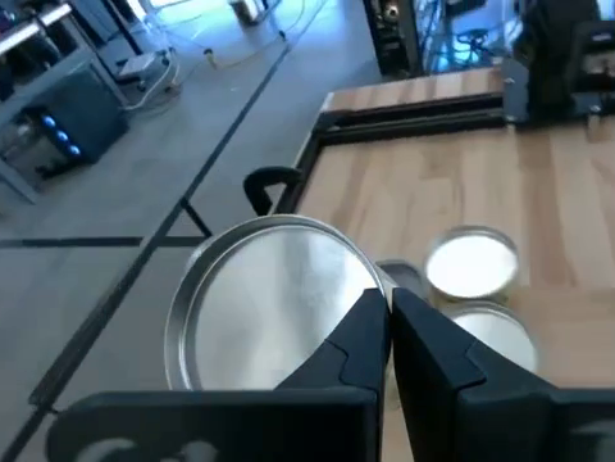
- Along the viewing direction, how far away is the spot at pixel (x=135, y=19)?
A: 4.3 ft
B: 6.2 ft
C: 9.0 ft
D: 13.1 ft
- D
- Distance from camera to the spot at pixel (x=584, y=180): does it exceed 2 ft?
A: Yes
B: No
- B
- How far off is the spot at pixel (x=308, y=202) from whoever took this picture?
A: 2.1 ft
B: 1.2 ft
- A
